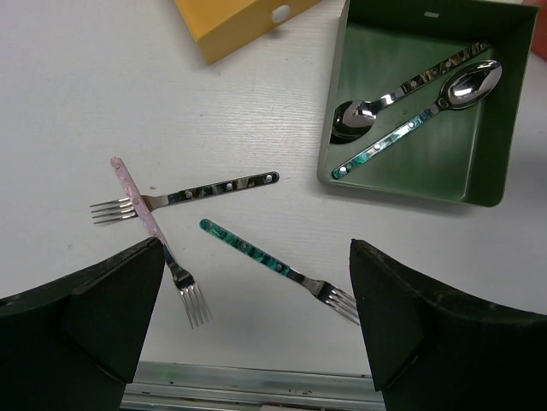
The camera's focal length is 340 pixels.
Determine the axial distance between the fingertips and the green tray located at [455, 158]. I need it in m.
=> 0.210 meters.
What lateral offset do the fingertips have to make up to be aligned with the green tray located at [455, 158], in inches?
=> 8.8 inches to the right.
